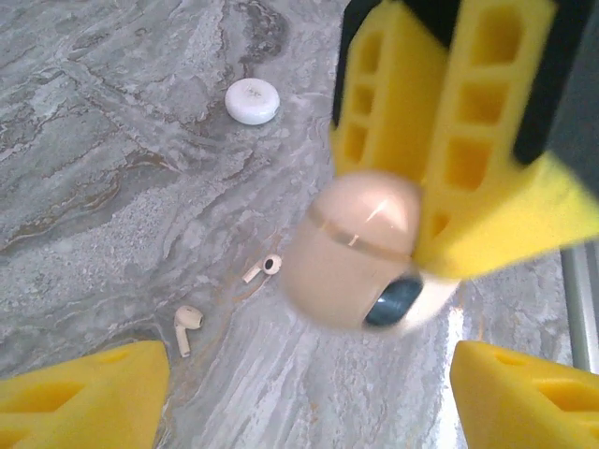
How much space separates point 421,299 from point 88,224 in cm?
26.9

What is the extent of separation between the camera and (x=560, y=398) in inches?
2.68

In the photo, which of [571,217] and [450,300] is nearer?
[571,217]

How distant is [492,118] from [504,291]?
0.785 ft

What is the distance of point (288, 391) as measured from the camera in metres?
0.232

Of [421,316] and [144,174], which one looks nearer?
[421,316]

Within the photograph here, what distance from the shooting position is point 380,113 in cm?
9.5

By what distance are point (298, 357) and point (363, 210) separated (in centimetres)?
18.5

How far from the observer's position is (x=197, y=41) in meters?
0.392

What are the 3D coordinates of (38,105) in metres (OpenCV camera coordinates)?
(-0.243, -0.110, 0.332)

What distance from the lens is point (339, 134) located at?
112 millimetres

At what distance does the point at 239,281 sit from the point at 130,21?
33.1 cm

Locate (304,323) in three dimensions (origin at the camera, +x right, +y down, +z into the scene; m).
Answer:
(0.000, 0.068, 0.254)

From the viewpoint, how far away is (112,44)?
1.249 ft

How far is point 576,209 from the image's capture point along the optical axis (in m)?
0.068

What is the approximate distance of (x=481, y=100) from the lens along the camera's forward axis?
0.245 ft

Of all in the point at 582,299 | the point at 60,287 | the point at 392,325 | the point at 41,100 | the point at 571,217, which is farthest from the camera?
the point at 41,100

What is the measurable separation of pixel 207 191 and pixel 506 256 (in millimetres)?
254

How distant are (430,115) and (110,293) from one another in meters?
0.241

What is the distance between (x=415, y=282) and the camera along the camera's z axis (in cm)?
8.9

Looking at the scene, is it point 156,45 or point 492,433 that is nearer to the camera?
point 492,433

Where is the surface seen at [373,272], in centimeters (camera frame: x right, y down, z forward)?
(1.6, 1.1, 8.4)

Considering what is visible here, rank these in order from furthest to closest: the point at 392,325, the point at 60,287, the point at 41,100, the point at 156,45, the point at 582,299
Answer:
the point at 156,45
the point at 41,100
the point at 582,299
the point at 60,287
the point at 392,325
